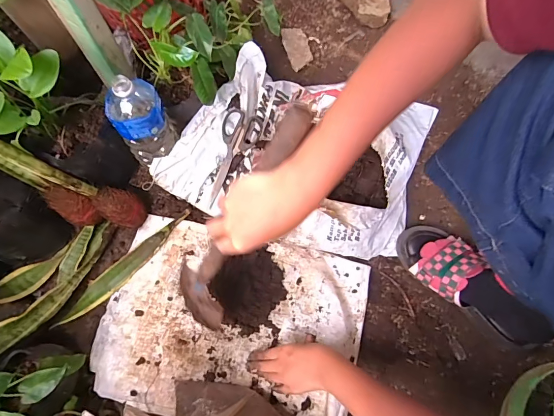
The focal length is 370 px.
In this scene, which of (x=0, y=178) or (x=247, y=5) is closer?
(x=0, y=178)

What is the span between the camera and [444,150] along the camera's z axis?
0.491 m

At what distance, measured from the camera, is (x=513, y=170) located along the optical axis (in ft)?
1.106

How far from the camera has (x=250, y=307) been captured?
646mm

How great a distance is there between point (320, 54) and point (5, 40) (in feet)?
2.039

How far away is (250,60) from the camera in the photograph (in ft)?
2.574

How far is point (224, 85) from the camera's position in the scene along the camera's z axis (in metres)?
0.762

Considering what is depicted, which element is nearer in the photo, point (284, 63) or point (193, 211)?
point (193, 211)

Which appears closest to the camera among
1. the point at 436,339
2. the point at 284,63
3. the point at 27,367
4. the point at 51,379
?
the point at 51,379

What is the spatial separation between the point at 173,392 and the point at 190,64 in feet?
1.823

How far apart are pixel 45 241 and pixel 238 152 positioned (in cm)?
39.1

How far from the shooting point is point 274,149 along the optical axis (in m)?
0.361

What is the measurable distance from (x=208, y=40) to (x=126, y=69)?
0.166 meters

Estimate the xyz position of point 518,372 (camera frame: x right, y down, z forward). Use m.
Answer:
(0.414, 0.282, 0.628)

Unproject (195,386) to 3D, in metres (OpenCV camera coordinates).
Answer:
(-0.134, 0.295, 0.602)

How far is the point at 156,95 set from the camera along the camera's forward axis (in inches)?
24.56

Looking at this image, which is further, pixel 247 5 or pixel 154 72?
pixel 247 5

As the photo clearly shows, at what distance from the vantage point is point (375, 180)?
69.1 centimetres

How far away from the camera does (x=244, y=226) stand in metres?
0.368

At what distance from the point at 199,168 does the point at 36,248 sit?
33.2cm

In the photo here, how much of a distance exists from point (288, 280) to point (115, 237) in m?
0.344

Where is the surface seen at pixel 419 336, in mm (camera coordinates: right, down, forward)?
(250, 225, 642)

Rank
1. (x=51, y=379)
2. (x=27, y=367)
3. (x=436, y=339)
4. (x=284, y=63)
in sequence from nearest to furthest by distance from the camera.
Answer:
1. (x=51, y=379)
2. (x=27, y=367)
3. (x=436, y=339)
4. (x=284, y=63)
